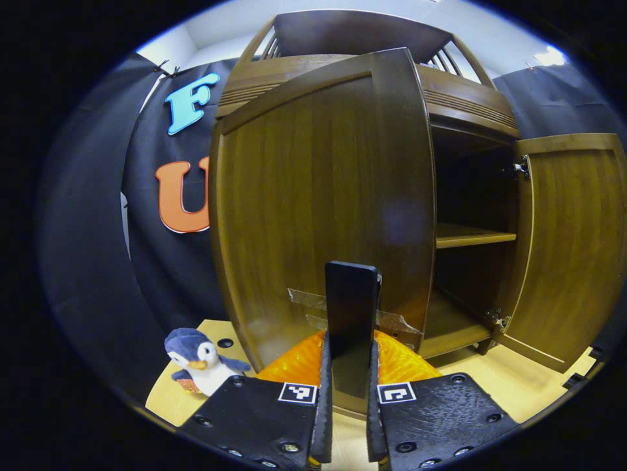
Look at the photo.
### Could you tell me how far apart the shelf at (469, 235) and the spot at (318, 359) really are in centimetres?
33.5

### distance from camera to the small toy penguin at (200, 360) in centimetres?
26.0

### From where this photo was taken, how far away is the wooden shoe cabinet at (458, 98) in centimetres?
21.9

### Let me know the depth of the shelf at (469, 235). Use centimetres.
28.6

